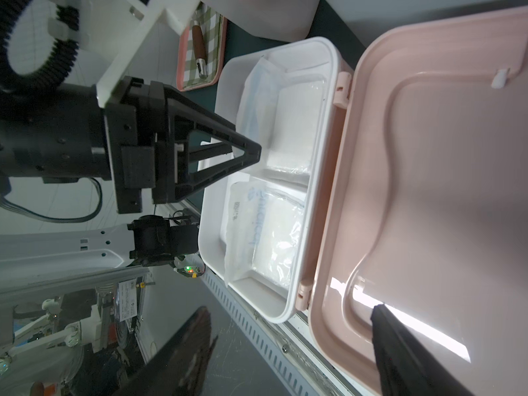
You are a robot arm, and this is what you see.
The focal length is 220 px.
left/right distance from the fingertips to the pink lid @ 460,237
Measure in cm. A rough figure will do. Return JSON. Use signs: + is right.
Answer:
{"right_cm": 11}
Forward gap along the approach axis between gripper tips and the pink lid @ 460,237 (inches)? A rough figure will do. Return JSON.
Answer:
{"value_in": 2}
